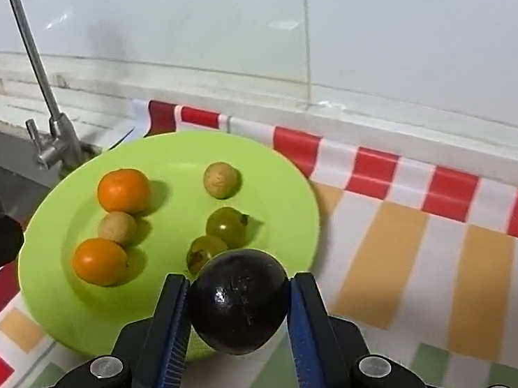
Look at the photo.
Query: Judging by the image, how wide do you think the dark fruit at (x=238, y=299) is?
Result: About 26 mm
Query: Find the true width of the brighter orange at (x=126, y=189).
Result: About 40 mm
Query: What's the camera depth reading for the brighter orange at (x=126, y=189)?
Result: About 305 mm
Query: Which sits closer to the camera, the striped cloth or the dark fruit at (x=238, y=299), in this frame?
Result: The dark fruit
